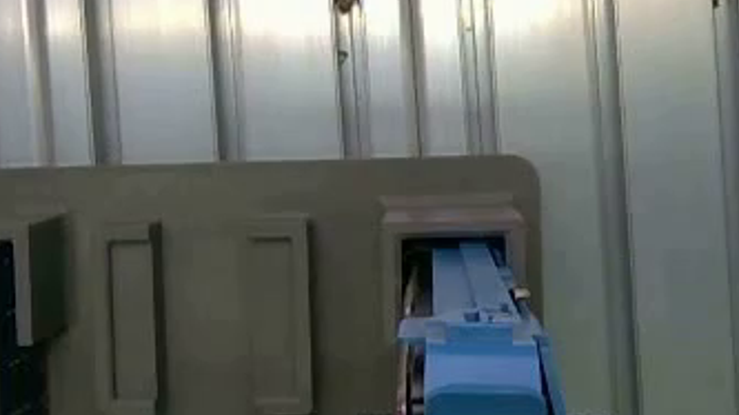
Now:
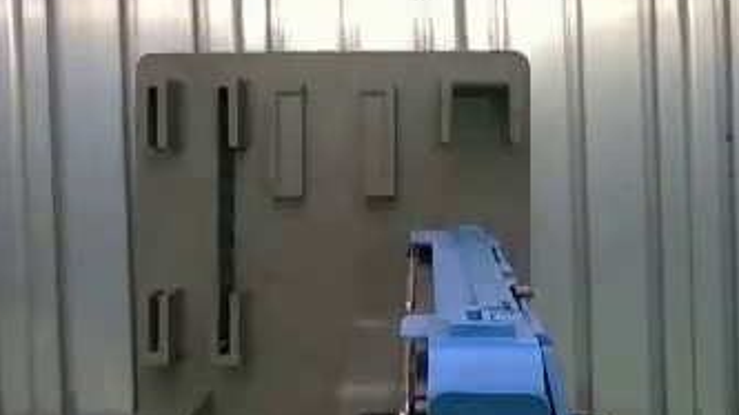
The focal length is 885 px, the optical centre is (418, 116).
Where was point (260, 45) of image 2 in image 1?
[83, 152]
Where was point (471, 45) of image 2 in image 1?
[435, 143]
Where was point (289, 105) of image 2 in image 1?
[128, 263]
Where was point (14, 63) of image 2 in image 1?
out of view
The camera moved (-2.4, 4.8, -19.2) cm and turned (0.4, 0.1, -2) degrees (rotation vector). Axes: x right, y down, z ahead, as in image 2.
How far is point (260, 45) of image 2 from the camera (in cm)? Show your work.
Same point in image 1: (83, 152)
Lens distortion: small
With the camera's turn undone = (83, 152) rotated by (-0.4, -0.1, 2) degrees = (80, 146)
Shift in x = 80 - 260 = -180 px
Pixels from centre = 80 - 418 = -338 px
Depth = (focal length * move right - pixels from centre * move ahead) / shift = (885 * (-2.4) - (-338) * (-19.2)) / (-180) = (-2124 - 6489.6) / (-180) = -8613.6 / (-180) = 47.9 cm
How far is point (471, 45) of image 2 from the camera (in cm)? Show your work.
Same point in image 1: (435, 143)
Lens distortion: small
With the camera's turn undone = (435, 143) rotated by (-0.4, -0.1, 2) degrees = (432, 150)
Shift in y = 150 - 45 = 105 px
Pixels from centre = 150 - 116 = 34 px
Depth = (focal length * move down - pixels from centre * move ahead) / shift = (885 * 4.8 - 34 * (-19.2)) / 105 = (4248 - (-652.8)) / 105 = 4900.8 / 105 = 46.7 cm
